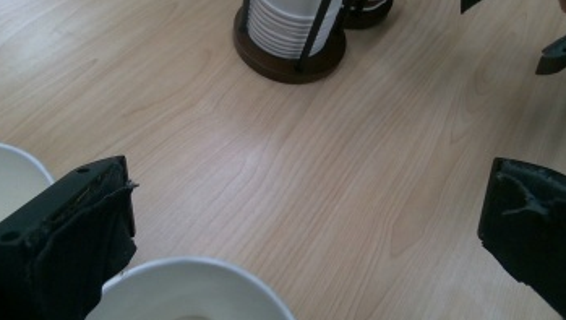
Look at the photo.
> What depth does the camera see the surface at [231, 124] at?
0.282 metres.
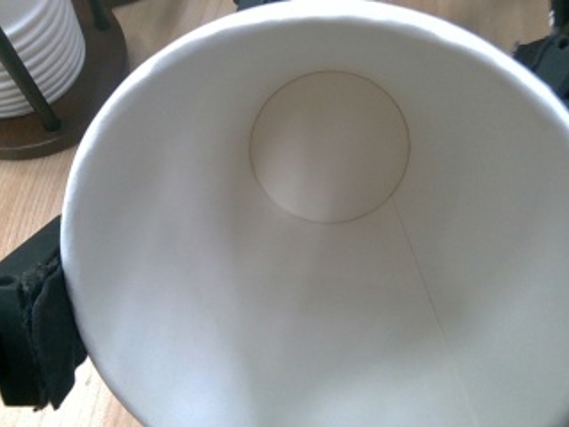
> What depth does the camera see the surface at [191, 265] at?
0.082 metres.
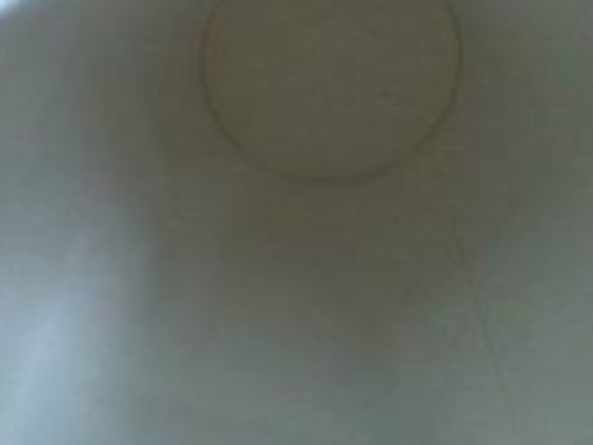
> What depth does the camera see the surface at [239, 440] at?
0.082 metres.
